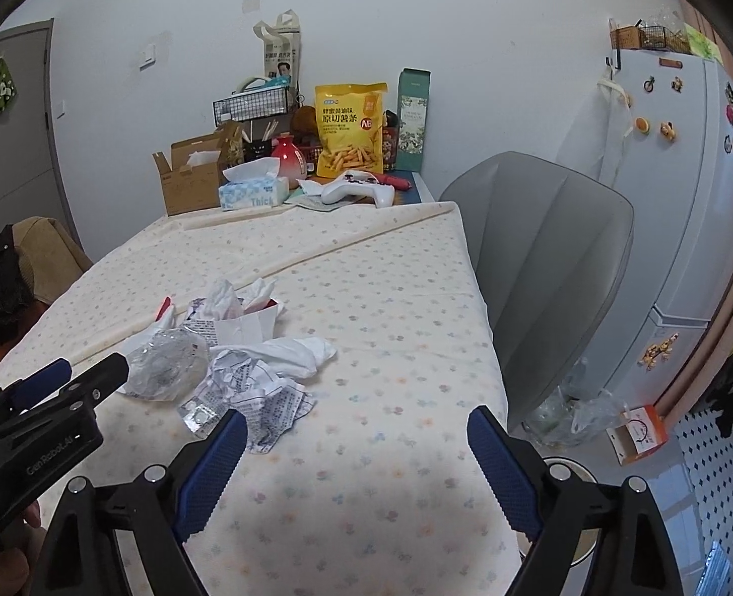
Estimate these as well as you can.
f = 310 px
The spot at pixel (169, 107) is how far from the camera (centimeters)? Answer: 86.7 cm, roughly.
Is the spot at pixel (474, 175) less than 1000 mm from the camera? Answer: Yes
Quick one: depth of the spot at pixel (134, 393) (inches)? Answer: It's about 7.5 in away.
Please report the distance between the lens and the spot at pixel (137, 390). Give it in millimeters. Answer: Close to 190 mm.
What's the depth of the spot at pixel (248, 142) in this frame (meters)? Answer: 0.836 m or so.
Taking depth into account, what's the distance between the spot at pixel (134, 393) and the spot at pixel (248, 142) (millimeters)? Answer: ~878 mm
